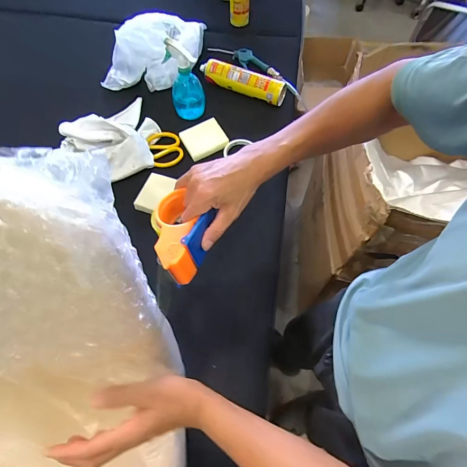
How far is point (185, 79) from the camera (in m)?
0.801
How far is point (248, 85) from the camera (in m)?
0.880
